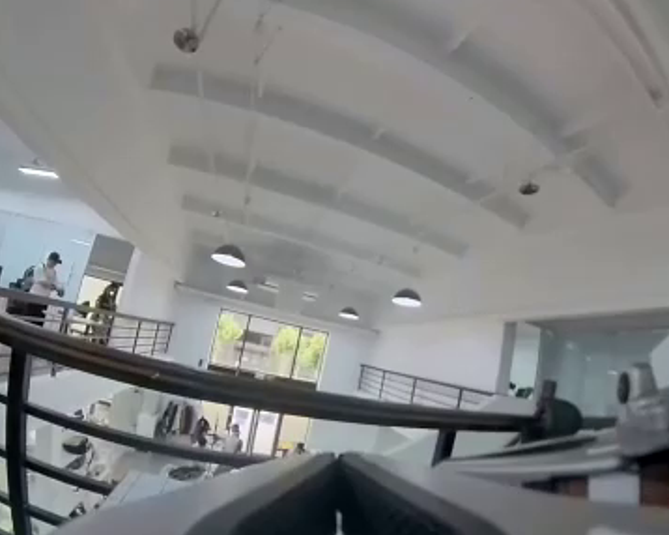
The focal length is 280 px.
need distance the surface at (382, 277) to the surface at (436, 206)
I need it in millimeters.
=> 2493
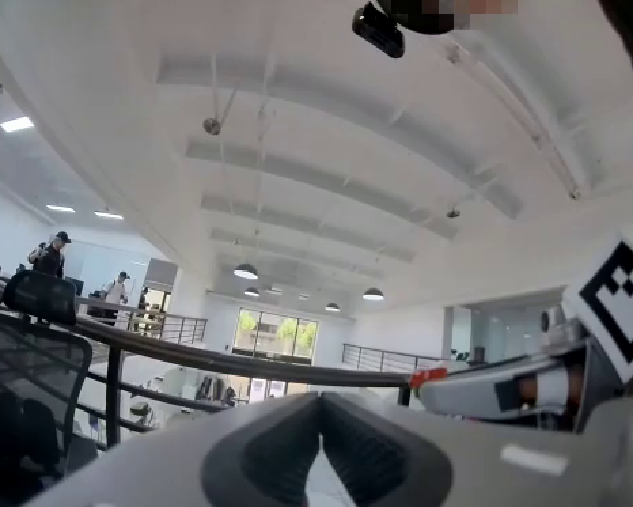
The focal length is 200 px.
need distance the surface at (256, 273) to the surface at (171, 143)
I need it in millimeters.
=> 2763
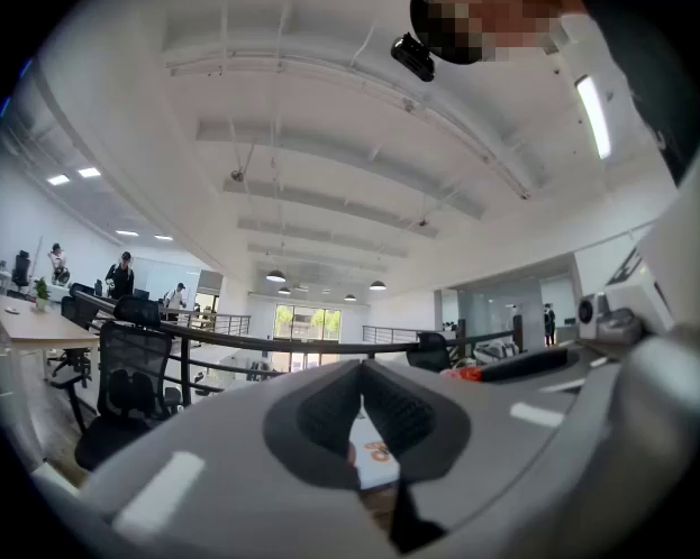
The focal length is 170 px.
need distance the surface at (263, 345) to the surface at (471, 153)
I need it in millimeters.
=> 3337
